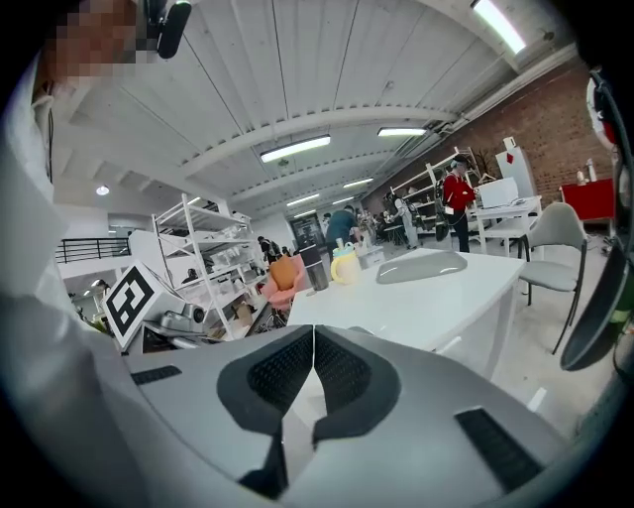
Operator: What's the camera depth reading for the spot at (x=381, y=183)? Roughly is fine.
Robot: 450 cm
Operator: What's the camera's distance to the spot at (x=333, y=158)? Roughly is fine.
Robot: 326 cm
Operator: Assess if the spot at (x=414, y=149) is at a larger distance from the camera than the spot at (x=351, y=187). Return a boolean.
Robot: false
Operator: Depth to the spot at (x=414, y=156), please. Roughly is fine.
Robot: 312 cm
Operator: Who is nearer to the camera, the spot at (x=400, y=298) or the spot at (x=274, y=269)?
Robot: the spot at (x=400, y=298)
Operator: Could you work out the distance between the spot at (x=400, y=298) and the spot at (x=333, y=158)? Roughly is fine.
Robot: 372 cm
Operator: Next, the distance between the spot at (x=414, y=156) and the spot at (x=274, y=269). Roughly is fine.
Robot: 436 cm
